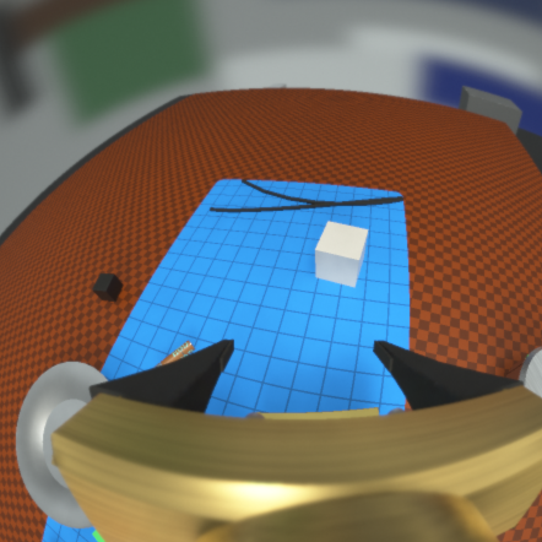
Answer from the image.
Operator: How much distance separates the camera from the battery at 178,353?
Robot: 22.3cm.
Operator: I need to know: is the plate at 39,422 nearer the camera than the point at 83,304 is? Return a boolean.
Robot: True
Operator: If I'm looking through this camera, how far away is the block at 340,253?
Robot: 22.9cm.
